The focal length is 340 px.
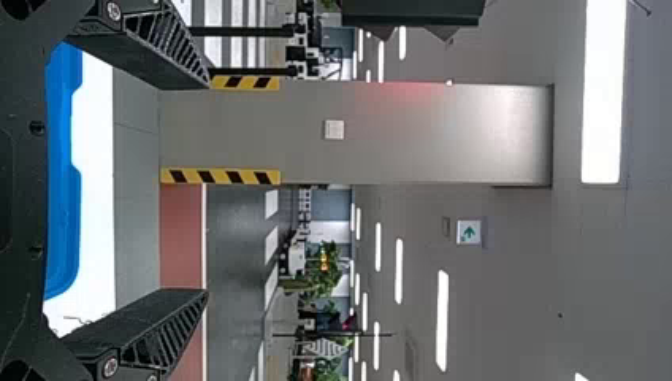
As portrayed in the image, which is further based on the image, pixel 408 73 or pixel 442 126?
pixel 408 73

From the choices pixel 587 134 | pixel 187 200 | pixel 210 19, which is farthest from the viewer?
pixel 210 19

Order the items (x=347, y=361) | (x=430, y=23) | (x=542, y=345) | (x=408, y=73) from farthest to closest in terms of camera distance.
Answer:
(x=347, y=361)
(x=408, y=73)
(x=542, y=345)
(x=430, y=23)

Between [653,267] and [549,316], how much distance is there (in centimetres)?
92.1

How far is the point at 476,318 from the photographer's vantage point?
11.580 ft

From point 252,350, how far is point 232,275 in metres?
1.975

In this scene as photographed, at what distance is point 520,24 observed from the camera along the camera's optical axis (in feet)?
9.170

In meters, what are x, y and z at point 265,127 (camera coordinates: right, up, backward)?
(-0.475, 0.411, -2.295)

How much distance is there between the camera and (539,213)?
2519mm

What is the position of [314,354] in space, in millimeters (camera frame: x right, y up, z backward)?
(-526, -3986, -8220)

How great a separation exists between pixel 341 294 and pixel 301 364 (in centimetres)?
256.4

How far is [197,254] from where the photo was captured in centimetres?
310.9

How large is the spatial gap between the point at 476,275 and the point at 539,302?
3.364 feet

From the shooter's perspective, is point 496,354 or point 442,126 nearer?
point 442,126

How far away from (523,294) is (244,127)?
8.137 feet

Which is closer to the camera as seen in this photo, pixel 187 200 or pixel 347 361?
pixel 187 200

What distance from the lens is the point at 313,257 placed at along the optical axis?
32.811 ft

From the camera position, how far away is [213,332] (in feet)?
11.651

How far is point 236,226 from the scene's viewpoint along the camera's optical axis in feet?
14.891

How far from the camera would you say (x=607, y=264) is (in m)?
1.915

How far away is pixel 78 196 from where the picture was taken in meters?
0.344

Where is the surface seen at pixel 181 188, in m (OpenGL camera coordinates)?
(-1.253, 0.009, -2.763)

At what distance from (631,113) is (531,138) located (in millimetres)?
622
